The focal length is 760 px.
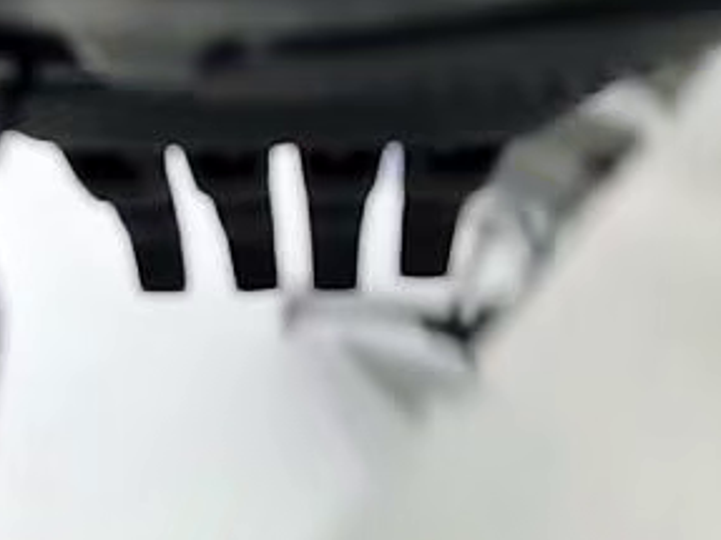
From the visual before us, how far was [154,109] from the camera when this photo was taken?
0.250ft

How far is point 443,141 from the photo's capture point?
8.6cm

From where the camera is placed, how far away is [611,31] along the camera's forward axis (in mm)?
59

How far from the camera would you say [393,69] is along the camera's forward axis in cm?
6.8

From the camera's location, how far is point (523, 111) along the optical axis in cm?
7.7

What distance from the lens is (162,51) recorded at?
0.066 m

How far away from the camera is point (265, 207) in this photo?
0.383 feet

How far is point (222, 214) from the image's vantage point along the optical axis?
117 millimetres

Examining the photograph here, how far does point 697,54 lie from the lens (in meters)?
0.063
